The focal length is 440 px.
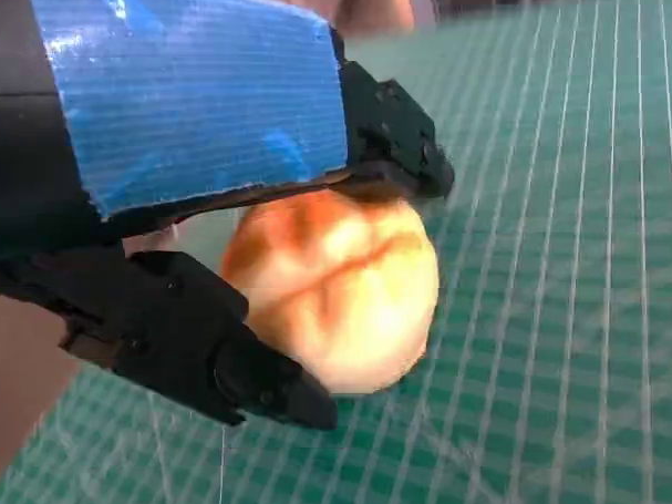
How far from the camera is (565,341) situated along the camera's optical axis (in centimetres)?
12.8

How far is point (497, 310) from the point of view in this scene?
0.142 metres

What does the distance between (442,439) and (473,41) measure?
0.775 ft

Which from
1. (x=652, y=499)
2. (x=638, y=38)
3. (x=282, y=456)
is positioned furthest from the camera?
(x=638, y=38)

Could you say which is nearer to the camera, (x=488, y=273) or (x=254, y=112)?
(x=254, y=112)

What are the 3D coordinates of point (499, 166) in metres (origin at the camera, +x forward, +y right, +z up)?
(0.185, 0.070, 0.036)

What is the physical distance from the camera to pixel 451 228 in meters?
0.172

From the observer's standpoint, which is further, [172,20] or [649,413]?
[649,413]

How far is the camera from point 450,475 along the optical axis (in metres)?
0.115

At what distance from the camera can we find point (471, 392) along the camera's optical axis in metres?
0.128

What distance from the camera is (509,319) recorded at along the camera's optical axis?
138mm

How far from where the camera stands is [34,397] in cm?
19.6

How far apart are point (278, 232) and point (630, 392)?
4.00 inches

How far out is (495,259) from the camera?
15.5 centimetres

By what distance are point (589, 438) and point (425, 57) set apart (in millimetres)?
235

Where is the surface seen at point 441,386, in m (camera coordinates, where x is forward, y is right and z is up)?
(0.132, 0.032, -0.041)

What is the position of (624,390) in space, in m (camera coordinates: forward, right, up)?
(0.114, 0.077, -0.037)

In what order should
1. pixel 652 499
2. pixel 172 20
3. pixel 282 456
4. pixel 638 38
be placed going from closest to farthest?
1. pixel 172 20
2. pixel 652 499
3. pixel 282 456
4. pixel 638 38

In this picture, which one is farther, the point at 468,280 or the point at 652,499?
the point at 468,280

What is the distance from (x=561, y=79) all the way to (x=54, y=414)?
0.908ft

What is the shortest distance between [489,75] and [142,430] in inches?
9.26

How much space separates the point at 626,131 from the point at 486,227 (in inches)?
2.79

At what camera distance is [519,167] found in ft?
0.592
